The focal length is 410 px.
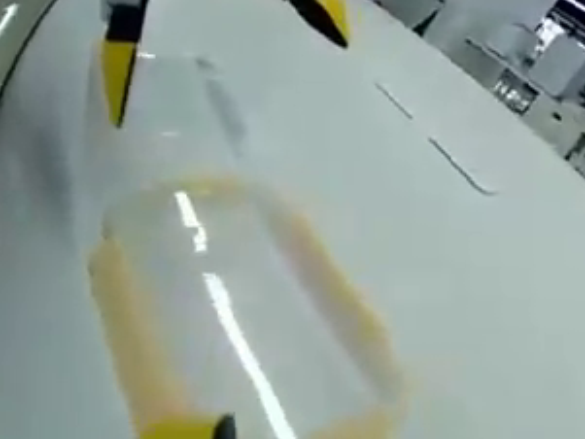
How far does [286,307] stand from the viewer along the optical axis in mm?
260

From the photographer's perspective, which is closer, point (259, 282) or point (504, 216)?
point (259, 282)

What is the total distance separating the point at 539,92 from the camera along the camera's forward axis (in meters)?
2.19

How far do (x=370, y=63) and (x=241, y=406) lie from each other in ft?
2.41

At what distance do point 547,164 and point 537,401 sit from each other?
70.8 centimetres

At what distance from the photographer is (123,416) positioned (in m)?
0.18

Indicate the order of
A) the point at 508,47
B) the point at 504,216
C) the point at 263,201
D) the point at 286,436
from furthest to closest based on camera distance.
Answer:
the point at 508,47 > the point at 504,216 > the point at 263,201 > the point at 286,436

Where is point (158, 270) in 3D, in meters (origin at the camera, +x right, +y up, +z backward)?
(-0.086, -0.030, -0.248)

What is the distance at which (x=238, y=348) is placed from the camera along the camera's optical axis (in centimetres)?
22.7

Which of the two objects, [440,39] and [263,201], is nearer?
[263,201]

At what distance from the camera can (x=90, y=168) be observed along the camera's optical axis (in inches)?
11.58

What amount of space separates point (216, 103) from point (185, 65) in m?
0.10

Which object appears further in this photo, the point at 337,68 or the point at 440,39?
the point at 440,39

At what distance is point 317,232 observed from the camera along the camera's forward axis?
33.0cm

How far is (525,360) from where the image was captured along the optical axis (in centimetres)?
29.2

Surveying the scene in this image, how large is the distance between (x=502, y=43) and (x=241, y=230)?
114.75 inches

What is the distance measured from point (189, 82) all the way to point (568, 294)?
1.674ft

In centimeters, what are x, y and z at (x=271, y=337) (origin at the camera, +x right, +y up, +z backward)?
(-1.5, -6.9, -24.0)

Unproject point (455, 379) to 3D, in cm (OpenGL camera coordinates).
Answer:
(11.0, -11.4, -25.7)

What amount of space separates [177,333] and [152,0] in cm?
62.4

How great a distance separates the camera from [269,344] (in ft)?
0.77

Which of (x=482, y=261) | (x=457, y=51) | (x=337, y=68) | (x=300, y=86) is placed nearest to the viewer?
(x=482, y=261)

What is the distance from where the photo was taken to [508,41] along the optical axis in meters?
2.43
